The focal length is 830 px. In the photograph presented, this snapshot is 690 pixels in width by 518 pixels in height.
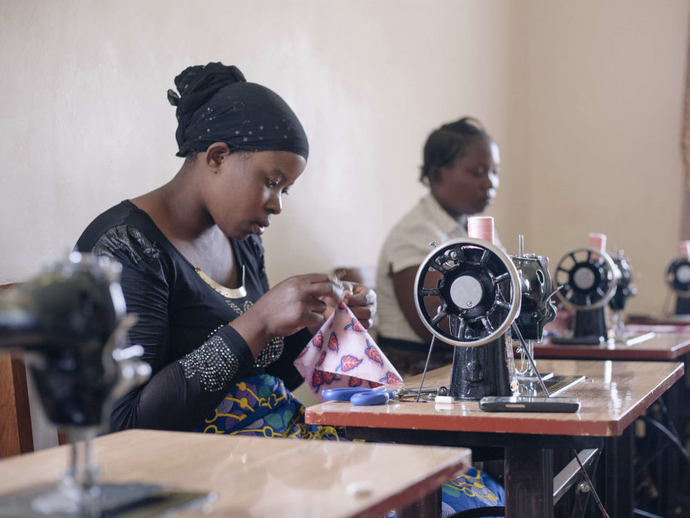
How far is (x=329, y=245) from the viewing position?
332 centimetres

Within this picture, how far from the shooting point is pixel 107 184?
7.11 feet

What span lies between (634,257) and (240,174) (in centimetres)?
378

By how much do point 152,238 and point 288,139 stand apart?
389mm

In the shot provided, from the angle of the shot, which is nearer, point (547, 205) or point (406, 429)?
point (406, 429)

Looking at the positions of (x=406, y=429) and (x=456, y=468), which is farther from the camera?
(x=406, y=429)

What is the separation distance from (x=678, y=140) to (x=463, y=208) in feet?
7.64

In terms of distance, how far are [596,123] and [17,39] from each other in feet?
13.5

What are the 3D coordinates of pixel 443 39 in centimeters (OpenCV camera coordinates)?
(52, -116, 438)

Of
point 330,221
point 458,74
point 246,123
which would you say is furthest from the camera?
point 458,74

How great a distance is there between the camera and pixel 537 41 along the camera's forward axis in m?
5.47

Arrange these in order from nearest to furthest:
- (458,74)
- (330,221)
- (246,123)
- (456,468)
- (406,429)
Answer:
(456,468)
(406,429)
(246,123)
(330,221)
(458,74)

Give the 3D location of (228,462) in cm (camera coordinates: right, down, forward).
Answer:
(-14, 24, 98)

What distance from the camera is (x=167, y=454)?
40.9 inches

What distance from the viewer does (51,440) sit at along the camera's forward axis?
1967mm

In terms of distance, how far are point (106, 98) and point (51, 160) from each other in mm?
272

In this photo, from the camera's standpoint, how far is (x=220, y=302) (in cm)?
193

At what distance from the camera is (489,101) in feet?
16.3

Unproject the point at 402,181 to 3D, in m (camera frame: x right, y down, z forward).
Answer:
(0.28, -0.37, 3.97)

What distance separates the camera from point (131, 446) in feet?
3.59

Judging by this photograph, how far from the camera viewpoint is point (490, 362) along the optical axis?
1.58 meters

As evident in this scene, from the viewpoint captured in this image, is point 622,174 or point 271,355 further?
point 622,174

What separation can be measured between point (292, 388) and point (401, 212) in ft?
6.10
